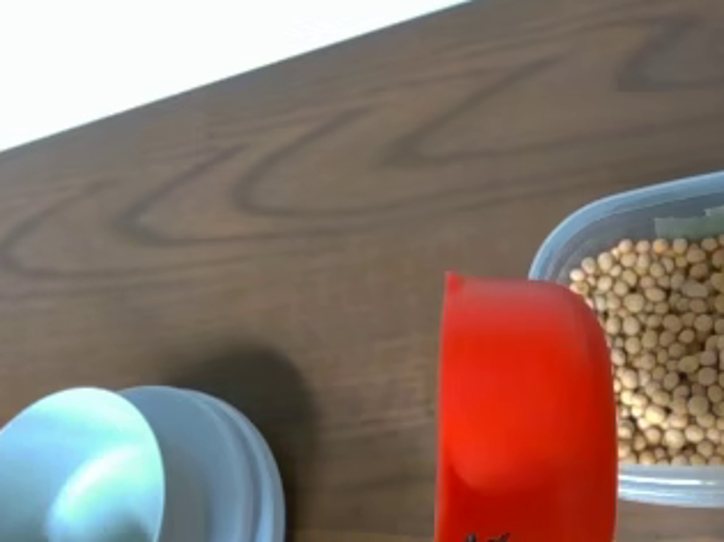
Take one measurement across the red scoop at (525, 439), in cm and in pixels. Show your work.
Actual size ≈ 2.7 cm
Opposite edges: (440, 438), (615, 442)
Apparent size = sqrt((615 - 440)^2 + (442 - 438)^2) = 175 px
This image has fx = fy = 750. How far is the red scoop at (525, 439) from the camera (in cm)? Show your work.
Depth = focal length * actual size / apparent size = 750 * 2.7 / 175 = 11.6 cm
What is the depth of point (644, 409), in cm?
27.1
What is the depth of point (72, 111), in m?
0.532
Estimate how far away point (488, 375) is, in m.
0.114
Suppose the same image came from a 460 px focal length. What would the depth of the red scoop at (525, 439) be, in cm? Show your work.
Depth = focal length * actual size / apparent size = 460 * 2.7 / 175 = 7.1 cm
